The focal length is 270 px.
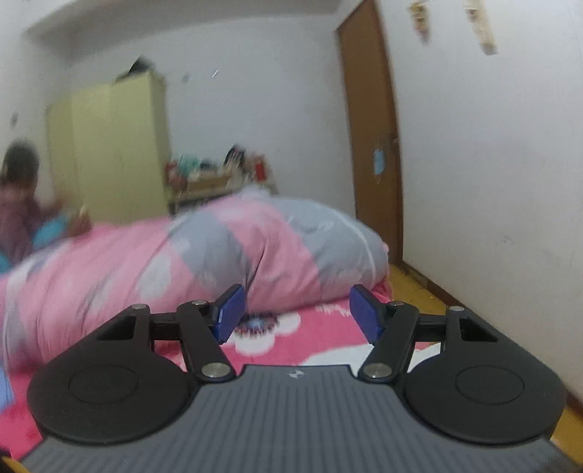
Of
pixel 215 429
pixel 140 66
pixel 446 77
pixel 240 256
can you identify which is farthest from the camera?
pixel 140 66

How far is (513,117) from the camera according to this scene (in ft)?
2.374

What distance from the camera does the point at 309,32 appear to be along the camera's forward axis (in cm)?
199.9

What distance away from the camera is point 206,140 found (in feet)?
7.068

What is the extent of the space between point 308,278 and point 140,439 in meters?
0.637

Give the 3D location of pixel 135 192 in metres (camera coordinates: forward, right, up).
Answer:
(1.792, -1.156, 0.313)

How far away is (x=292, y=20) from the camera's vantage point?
1.933m

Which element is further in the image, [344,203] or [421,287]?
[344,203]

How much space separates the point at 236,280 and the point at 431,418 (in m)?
0.591

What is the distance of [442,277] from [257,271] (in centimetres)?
129.6

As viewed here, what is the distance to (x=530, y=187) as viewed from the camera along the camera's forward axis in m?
0.743

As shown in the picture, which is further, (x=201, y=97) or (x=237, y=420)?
(x=201, y=97)

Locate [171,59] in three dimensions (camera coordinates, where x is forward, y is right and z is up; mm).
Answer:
(1894, -1076, 1554)

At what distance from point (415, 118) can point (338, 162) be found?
106.3cm

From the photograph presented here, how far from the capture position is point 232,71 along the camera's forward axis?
2027 millimetres

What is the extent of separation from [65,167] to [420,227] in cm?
265.6

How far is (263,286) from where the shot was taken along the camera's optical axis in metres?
0.646

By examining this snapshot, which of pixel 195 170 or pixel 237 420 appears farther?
pixel 195 170

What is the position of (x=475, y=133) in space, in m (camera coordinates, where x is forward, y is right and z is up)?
(0.965, 0.822, 0.453)

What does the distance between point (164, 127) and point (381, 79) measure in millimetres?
1700

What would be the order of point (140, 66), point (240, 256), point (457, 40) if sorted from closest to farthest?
point (240, 256) < point (457, 40) < point (140, 66)

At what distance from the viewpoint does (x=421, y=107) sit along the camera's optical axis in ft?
4.237

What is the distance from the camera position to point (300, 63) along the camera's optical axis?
2091 millimetres
